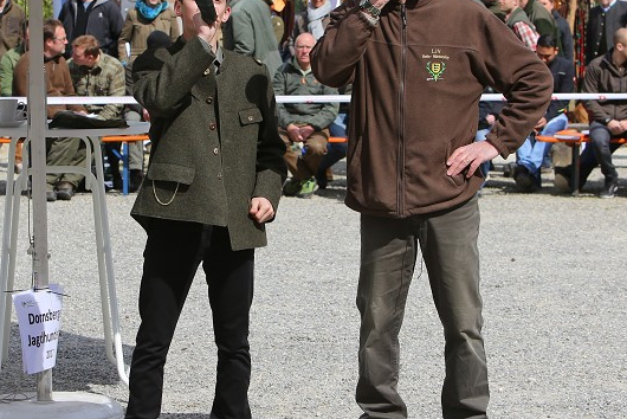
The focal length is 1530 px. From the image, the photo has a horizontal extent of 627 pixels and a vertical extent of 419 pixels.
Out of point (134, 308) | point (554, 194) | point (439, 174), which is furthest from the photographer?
point (554, 194)

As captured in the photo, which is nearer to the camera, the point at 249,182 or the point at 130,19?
the point at 249,182

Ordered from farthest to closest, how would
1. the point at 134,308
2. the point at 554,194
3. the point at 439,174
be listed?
the point at 554,194 > the point at 134,308 > the point at 439,174

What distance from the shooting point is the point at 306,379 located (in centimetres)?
725

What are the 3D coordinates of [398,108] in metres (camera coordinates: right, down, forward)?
(0.31, -0.37, 5.61)

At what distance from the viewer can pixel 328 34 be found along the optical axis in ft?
18.4

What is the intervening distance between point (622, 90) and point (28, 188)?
824cm

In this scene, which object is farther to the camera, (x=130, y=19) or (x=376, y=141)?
(x=130, y=19)

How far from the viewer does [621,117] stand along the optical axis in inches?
561

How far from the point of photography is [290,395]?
22.8 feet

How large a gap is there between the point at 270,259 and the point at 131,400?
201 inches

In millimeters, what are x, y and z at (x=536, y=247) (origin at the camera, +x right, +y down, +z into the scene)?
(1626, 279, 11239)

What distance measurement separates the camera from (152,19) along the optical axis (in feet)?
53.6

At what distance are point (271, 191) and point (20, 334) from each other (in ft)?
4.56

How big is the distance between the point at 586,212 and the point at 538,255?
247 cm

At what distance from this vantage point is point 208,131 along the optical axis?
562 centimetres

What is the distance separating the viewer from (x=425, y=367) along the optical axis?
7.43m

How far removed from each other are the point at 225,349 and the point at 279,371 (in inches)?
67.7

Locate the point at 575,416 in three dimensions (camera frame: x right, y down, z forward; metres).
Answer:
(1.11, 0.87, 6.56)

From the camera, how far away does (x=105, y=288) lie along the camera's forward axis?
23.4 feet

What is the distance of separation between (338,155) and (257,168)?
8812mm

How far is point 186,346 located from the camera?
7943 mm

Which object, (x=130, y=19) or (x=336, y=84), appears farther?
(x=130, y=19)
